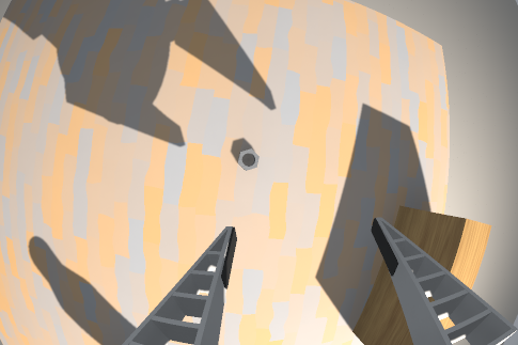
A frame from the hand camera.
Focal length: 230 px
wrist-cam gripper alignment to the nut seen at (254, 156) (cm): left by 2.9 / up by 1.6
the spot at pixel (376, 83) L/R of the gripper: right
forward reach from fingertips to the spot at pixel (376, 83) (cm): 10.9
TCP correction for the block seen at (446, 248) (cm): right by 10.4 / down by 3.0
